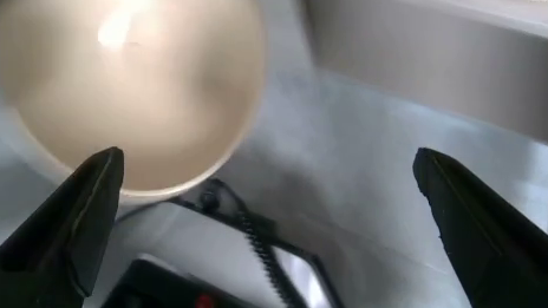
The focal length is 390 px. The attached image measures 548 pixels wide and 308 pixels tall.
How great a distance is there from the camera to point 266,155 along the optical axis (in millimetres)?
779

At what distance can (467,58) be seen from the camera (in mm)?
598

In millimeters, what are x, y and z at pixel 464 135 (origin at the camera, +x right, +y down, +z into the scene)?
(333, -32, 703)

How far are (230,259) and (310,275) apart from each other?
0.11 m

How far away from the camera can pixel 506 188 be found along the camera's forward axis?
0.68 meters

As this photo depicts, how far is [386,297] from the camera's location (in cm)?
71.4

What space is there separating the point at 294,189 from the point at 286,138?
0.333 feet

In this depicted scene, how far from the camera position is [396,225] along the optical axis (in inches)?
28.21

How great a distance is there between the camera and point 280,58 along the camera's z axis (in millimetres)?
607

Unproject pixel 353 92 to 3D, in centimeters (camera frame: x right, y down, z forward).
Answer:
(15.0, -11.5, 74.9)

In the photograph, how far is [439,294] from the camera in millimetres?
695

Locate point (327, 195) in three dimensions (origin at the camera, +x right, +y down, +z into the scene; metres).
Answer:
(0.102, 0.080, 0.747)

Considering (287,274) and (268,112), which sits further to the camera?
(268,112)

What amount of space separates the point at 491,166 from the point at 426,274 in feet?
0.71

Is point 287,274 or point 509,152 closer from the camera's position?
point 287,274

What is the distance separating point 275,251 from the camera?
521 mm

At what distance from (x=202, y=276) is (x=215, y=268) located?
0.03m

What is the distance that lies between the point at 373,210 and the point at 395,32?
1.026 feet

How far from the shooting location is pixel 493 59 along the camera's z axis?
0.59m

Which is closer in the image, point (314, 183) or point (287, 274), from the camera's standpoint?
point (287, 274)

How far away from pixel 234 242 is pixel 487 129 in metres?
0.48
